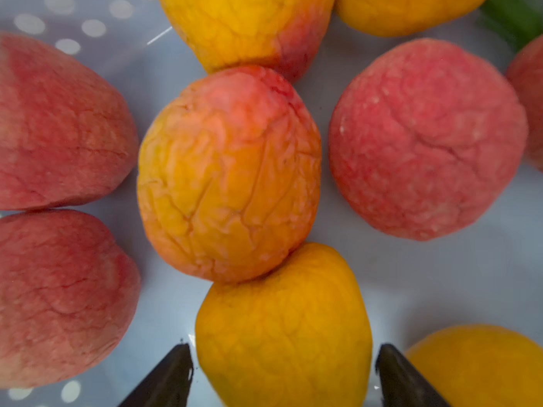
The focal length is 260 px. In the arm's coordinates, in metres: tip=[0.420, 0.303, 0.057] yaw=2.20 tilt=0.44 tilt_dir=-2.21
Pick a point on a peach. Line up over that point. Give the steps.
Peach: pixel (28, 293)
Where the gripper would land: (283, 362)
Offset right in the picture ≈ -0.082 m
Offset up in the picture ≈ 0.026 m
Picture right, in the arm's axes = (cos(yaw), sin(yaw)) = (cos(2.20), sin(2.20)) = (-0.589, 0.808)
Picture up, in the arm's axes = (-sin(yaw), cos(yaw)) = (-0.808, -0.589)
Move = offset right * picture right + offset up * picture up = -0.082 * (-0.589, 0.808) + 0.026 * (-0.808, -0.589) = (0.027, -0.082) m
Target = tip + move = (0.420, 0.303) + (0.027, -0.082) = (0.447, 0.221) m
Length of the move = sqrt(0.027^2 + (-0.082)^2) = 0.086 m
Lined up before moving (within 0.02 m)? 0.086 >= 0.02, so no
